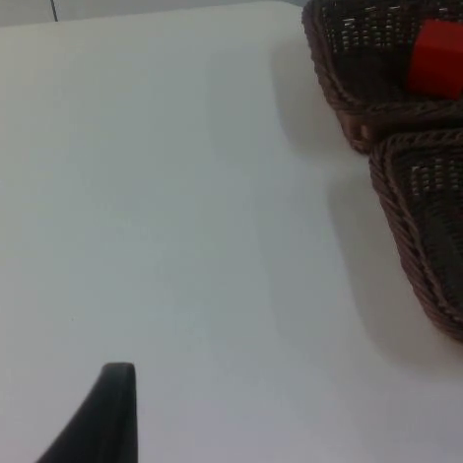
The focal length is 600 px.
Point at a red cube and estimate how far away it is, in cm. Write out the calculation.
Pixel: (436, 56)
Opposite edges: (435, 20), (435, 96)
Size in the image = 96 - 20 = 76 px
True size ~ 6.9 cm
Distance = focal length * true size / size in the image = 600 * 6.9 / 76 = 54.5 cm
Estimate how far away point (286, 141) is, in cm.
57.9
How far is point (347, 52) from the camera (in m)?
0.63
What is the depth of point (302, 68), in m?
0.65
